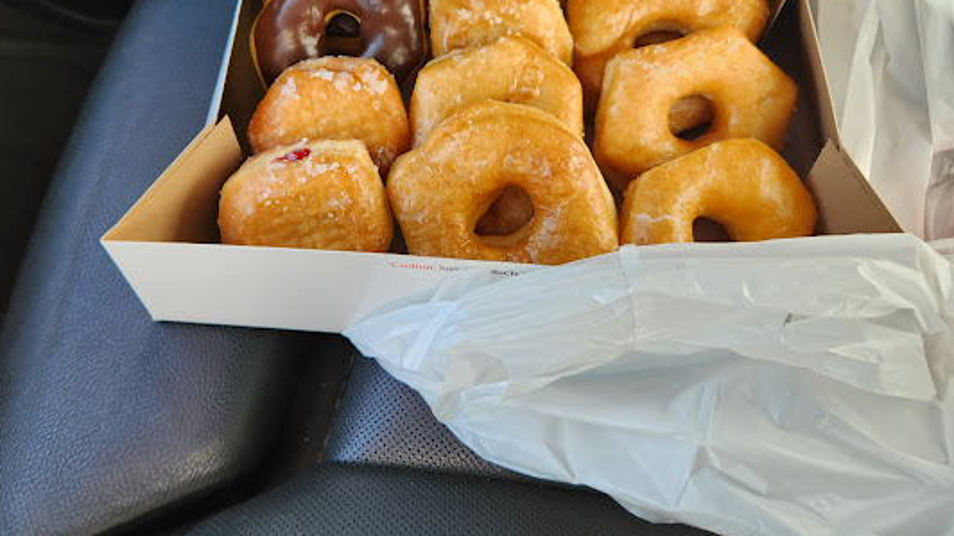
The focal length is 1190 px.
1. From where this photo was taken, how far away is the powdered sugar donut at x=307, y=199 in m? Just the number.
0.505
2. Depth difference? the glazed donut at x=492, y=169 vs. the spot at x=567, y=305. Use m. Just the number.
0.079
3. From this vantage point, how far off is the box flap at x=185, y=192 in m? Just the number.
0.508
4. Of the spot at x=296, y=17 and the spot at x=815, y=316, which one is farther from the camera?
spot at x=296, y=17
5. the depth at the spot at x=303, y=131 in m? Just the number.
0.537
